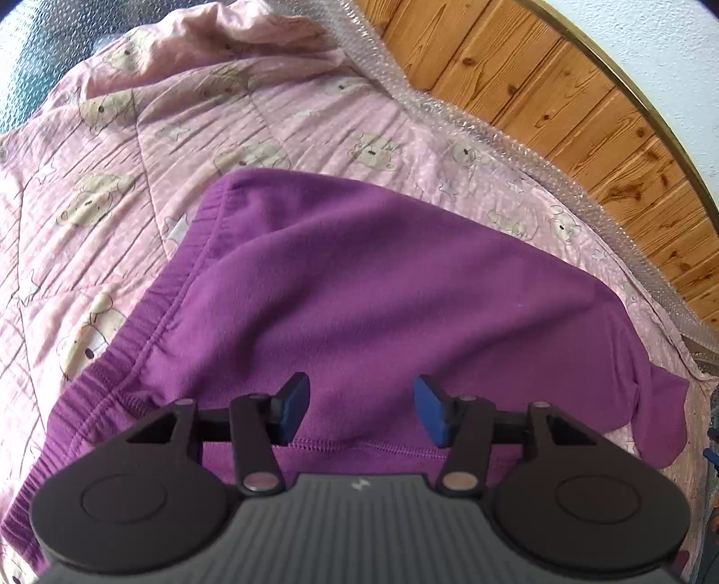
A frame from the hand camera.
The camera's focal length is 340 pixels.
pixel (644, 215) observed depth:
37.0 centimeters.
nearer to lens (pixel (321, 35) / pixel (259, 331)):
Pixel (259, 331).
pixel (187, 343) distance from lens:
16.1 centimeters.
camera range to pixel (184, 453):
6.4 centimeters.
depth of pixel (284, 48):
27.9 centimeters.
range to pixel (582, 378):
24.9 centimeters.
